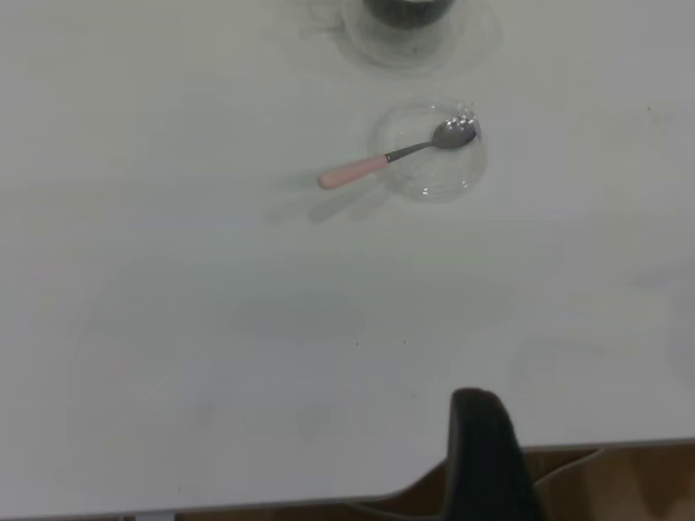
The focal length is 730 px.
Pick the farther one: the spoon seen at [354, 172] or the spot at pixel [453, 493].
Answer:
spoon seen at [354, 172]
Tell me how far into the scene the spot at pixel [677, 91] sits, measured from the camera. Answer in centimeters. Number only.
Answer:
59.3
So how far is the spot at pixel [245, 132] from the lid seen at [430, 180] (centimeters)? Number only.
Answer:
14.3
I'm wondering how far the spot at pixel [389, 459] is from the coffee cup seen at [408, 11]. Answer in centimeters. Number only.
Answer:
31.3
The spot at pixel [273, 3] and the spot at pixel [222, 354]: which one is nearer to the camera?
Answer:
spot at pixel [222, 354]
Find the real distance, not the image one, between the spot at pixel [453, 493] and the spoon seen at [354, 172]. Answer in centimeters. Number only.
Answer:
44.9
